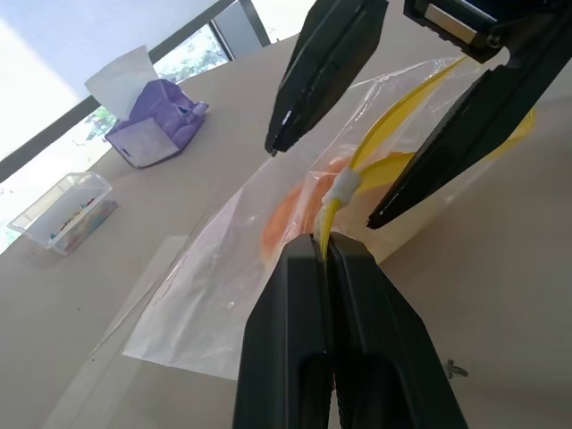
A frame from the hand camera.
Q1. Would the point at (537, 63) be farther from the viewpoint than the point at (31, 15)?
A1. no

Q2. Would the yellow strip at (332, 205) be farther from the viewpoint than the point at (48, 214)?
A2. no

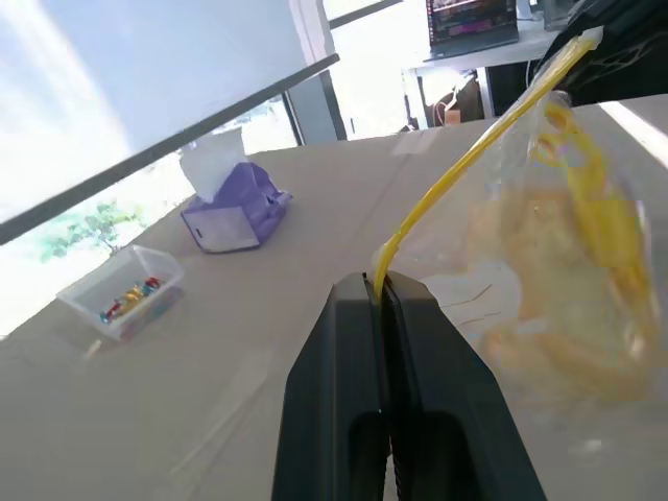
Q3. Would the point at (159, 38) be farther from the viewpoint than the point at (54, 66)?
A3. yes

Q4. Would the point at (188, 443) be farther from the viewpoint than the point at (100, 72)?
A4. no

